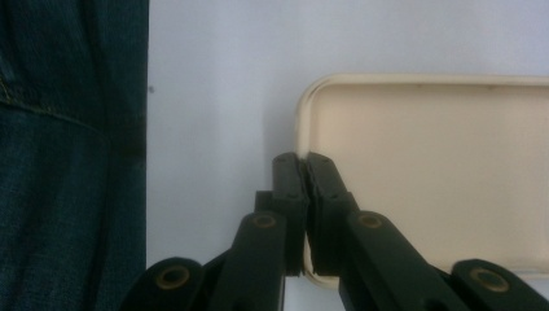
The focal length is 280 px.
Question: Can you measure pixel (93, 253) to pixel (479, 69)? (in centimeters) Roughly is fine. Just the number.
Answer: 25

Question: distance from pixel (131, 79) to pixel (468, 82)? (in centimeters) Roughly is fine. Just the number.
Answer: 21

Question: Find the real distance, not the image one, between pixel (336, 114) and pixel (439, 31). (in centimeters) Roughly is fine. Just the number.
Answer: 8

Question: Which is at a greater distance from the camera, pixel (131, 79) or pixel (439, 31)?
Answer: pixel (131, 79)

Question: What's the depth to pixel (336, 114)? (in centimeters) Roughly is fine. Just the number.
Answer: 13

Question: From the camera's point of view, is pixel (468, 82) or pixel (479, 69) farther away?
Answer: pixel (479, 69)

